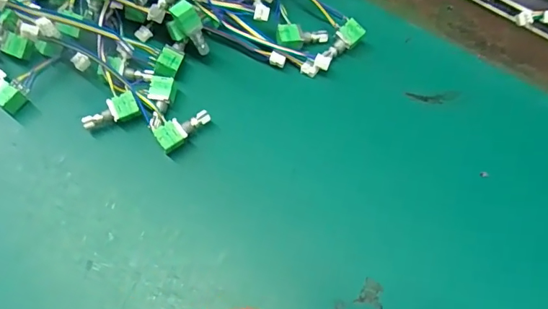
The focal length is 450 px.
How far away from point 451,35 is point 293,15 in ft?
0.299

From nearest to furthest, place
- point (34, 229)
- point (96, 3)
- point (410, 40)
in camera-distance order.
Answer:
1. point (96, 3)
2. point (410, 40)
3. point (34, 229)

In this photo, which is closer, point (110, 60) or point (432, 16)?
point (110, 60)

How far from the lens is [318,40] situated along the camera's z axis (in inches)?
10.00

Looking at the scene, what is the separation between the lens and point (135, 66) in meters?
0.244

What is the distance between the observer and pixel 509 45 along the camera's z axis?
0.256 m

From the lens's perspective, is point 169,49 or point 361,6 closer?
point 169,49

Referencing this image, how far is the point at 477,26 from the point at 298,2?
104mm

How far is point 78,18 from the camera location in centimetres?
23.4

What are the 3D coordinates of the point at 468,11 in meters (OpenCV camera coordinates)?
(0.114, -0.084, 0.267)

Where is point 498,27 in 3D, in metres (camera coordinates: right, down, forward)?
(0.130, -0.073, 0.264)

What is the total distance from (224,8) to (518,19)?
0.176m

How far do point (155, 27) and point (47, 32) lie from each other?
0.199 feet

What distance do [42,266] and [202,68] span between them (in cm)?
60.2

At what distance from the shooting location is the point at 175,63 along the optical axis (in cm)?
23.9

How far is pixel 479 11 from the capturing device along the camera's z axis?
27.0 centimetres

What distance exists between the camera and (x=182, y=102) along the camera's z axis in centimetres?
24.1

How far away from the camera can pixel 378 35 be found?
0.846ft

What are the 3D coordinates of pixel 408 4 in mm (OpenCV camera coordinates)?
(80, -89, 271)

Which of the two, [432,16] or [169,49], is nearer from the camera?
[169,49]

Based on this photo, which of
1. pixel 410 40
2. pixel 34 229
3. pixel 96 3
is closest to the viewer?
pixel 96 3

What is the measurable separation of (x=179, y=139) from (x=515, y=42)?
0.639 feet

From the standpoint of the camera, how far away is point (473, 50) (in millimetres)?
253
